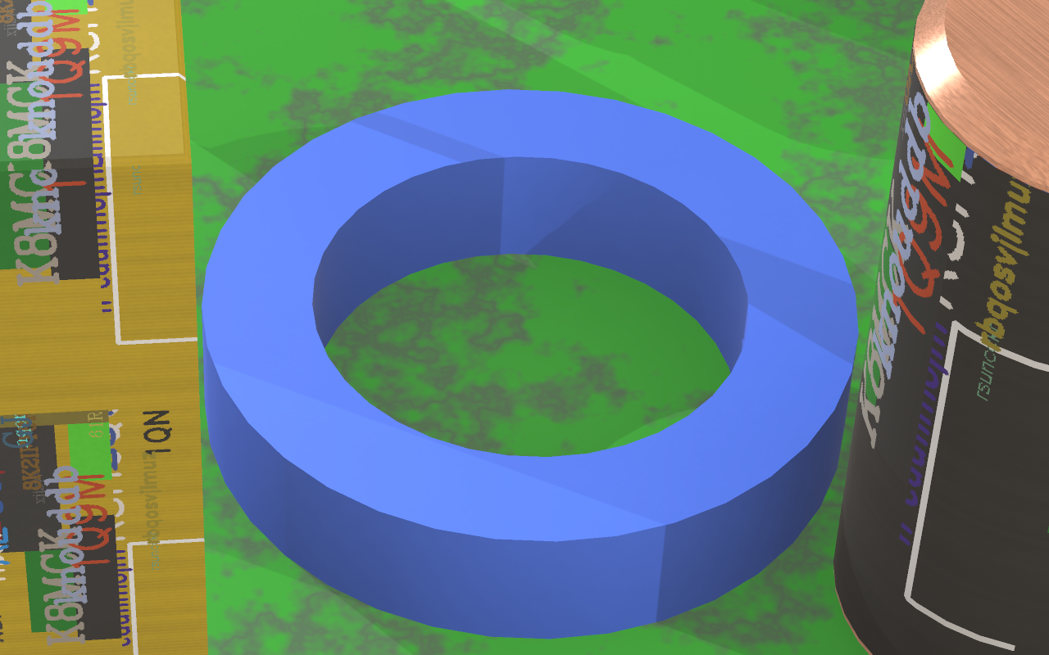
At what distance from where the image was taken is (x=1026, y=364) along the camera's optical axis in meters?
0.507

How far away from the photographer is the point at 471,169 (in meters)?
0.627

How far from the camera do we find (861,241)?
2.133 ft

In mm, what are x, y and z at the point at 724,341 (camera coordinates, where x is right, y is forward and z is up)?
(36, 624, -3)

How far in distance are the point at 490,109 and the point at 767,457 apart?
0.099 meters

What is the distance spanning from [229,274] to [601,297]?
7.4 centimetres

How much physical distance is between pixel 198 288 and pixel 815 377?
4.69 inches

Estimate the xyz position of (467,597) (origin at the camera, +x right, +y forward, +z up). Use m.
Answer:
(-0.009, 0.570, -0.045)

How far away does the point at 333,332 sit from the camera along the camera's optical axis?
2.053 feet

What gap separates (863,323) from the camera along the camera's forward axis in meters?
0.634

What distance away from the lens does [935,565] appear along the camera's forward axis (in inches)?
21.41

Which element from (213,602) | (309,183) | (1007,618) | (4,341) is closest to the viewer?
(4,341)

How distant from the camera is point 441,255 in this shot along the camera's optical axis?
0.639 meters

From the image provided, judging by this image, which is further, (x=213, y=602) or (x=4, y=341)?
(x=213, y=602)

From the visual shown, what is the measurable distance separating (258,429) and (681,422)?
7.1 cm

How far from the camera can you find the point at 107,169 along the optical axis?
39.3cm

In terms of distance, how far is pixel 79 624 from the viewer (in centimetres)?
44.6

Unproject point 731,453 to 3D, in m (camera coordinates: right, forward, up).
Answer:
(0.034, 0.575, -0.021)

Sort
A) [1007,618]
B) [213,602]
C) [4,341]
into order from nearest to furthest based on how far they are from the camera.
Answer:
[4,341] → [1007,618] → [213,602]

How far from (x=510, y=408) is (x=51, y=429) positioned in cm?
20.1

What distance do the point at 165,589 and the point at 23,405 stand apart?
0.038 m

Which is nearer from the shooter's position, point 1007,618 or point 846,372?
point 1007,618

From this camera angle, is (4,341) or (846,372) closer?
(4,341)
